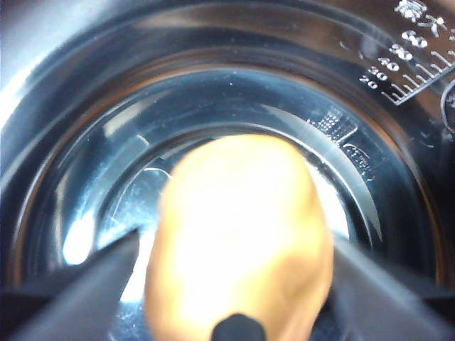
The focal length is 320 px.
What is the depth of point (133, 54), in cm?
12.0
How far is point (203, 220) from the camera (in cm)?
9.8
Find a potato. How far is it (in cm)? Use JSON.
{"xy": [238, 245], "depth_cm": 9.3}
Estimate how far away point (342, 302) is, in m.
0.121
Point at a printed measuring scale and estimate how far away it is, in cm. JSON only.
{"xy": [416, 50], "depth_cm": 10.1}
